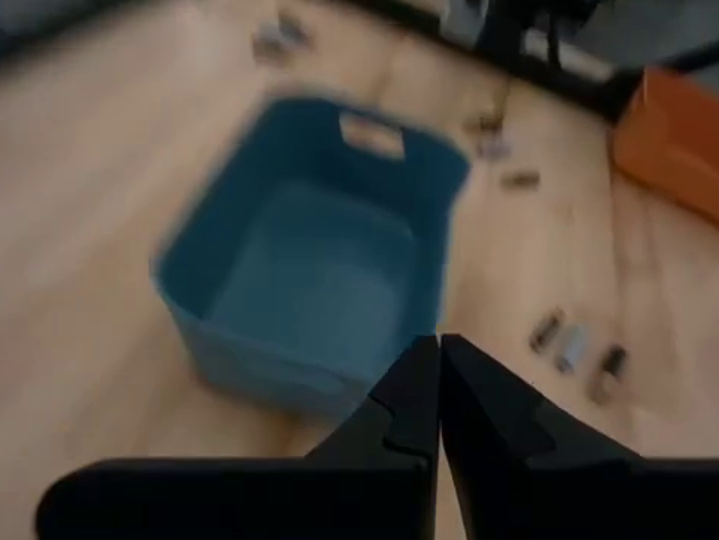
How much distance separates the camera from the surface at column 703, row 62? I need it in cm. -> around 54.6 cm
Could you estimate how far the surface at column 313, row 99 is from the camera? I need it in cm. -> around 33.7 cm
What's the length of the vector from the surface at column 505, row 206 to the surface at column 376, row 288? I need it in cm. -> around 17.7 cm
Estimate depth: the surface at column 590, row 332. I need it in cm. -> around 36.3 cm
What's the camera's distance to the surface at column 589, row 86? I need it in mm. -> around 611 mm
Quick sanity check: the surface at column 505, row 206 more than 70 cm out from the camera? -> no
